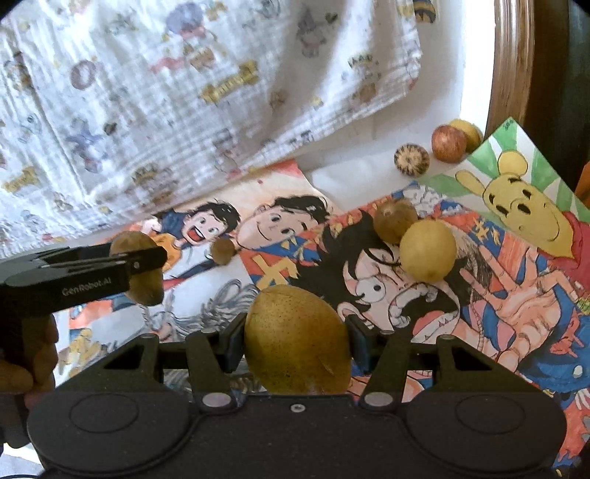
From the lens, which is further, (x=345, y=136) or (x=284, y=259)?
(x=345, y=136)

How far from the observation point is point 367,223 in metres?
0.311

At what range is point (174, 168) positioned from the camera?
0.974 ft

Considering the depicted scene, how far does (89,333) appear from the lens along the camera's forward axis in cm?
23.1

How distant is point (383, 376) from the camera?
0.066 m

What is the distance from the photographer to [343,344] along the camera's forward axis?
11.1 cm

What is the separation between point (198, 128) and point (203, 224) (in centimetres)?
12.5

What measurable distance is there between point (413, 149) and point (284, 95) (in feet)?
0.616

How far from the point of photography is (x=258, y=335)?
0.110m

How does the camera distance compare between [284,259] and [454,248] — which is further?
[284,259]

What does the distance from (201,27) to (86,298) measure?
0.268 meters

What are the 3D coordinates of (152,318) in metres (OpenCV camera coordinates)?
(-0.149, 0.065, 0.249)

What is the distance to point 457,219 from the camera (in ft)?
0.937

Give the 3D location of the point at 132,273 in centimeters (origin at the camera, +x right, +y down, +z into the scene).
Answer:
(-12.3, 1.4, 18.0)

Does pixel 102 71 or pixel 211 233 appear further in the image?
pixel 211 233

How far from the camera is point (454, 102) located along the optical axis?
40.2 centimetres

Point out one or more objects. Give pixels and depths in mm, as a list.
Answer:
- small brown fruit (222, 252): 284 mm
- brown round fruit (394, 220): 262 mm
- red apple (448, 143): 365 mm
- yellow lemon (428, 250): 222 mm
- yellow-green pear (297, 341): 104 mm
- cartoon drawings (280, 235): 314 mm

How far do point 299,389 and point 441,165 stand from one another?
0.416 m
